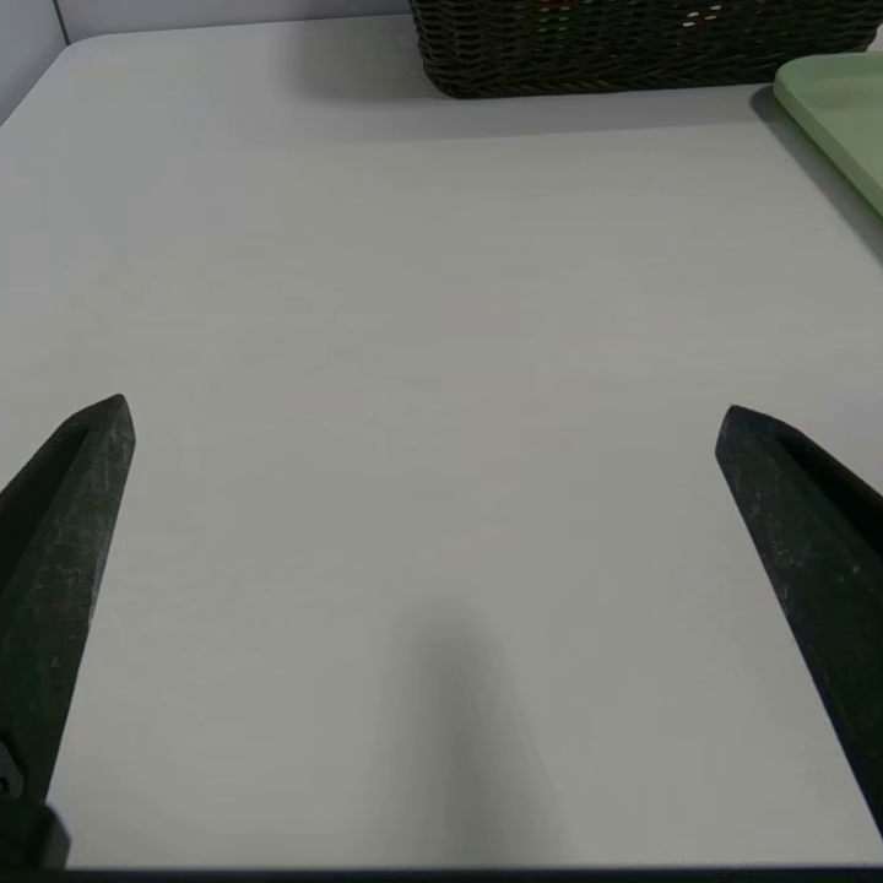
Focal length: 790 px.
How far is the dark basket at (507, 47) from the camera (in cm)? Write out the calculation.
Actual size ≈ 23.0 cm
Opposite edges: (420, 49), (859, 49)
Apparent size = 859 − 420 = 439 px
Depth = focal length × actual size / apparent size = 790 × 23.0 / 439 = 41.4 cm
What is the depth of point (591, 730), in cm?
18.0
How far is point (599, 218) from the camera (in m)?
0.337
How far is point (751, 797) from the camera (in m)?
0.167
